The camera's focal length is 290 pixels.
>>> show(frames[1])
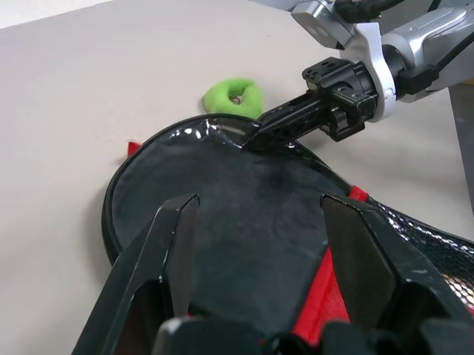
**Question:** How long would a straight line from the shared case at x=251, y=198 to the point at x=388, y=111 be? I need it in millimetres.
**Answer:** 128 mm

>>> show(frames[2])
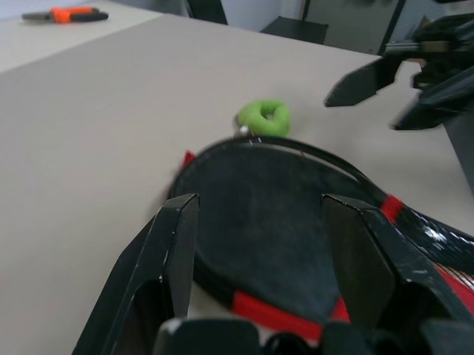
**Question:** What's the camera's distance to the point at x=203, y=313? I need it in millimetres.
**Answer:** 174 mm

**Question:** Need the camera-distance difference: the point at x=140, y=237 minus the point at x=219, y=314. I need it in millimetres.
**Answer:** -103 mm

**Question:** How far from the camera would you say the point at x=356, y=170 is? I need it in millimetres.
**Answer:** 272 mm

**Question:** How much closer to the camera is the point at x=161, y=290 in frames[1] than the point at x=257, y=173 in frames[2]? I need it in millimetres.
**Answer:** 200 mm

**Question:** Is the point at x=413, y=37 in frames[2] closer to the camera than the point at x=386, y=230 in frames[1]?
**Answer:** no

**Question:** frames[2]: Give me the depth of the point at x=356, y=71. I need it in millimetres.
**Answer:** 232 mm

